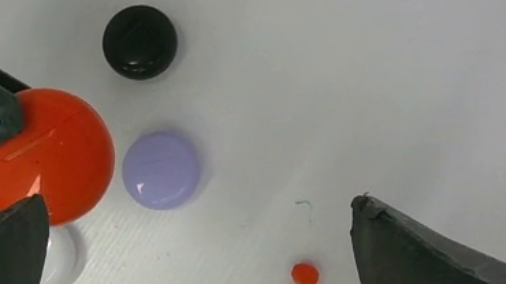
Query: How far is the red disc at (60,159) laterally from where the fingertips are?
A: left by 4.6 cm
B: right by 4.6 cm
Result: A
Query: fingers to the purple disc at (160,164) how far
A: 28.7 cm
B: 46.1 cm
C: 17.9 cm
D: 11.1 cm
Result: C
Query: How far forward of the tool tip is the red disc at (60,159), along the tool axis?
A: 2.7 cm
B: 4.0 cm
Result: A
